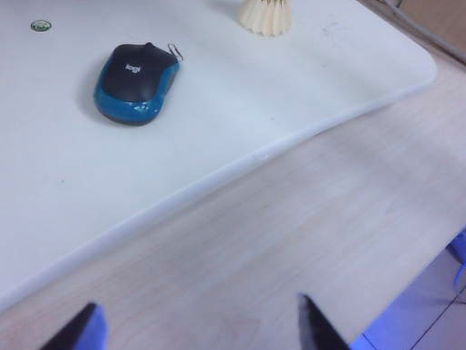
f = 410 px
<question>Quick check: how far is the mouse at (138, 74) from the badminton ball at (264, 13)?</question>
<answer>18.3 cm</answer>
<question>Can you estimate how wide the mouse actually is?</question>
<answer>5.4 cm</answer>
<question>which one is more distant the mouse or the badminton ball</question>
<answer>the badminton ball</answer>
